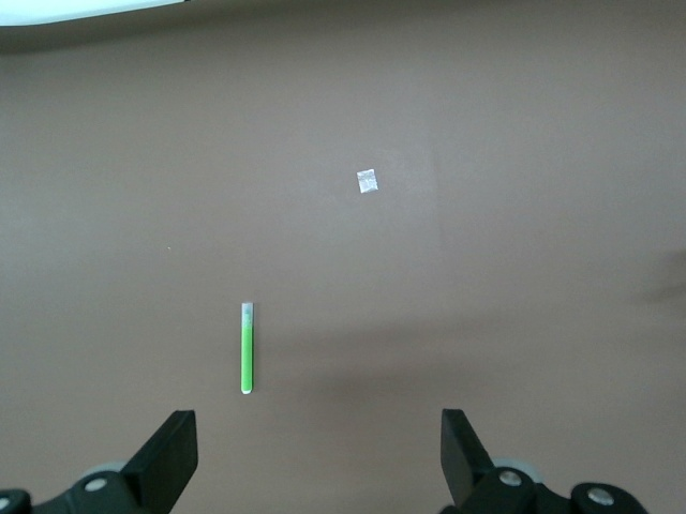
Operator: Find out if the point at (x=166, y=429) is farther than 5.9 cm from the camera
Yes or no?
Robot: Yes.
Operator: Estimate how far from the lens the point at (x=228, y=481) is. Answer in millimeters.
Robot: Depth: 606 mm.
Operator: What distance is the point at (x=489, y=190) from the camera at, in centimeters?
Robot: Depth: 55.5 cm.
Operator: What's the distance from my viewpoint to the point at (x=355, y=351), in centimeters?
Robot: Depth: 58.4 cm.
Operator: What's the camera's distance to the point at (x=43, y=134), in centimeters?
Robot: The point at (x=43, y=134) sits about 60.1 cm away.
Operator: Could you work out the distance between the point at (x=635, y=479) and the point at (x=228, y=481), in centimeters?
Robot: roughly 56.9 cm
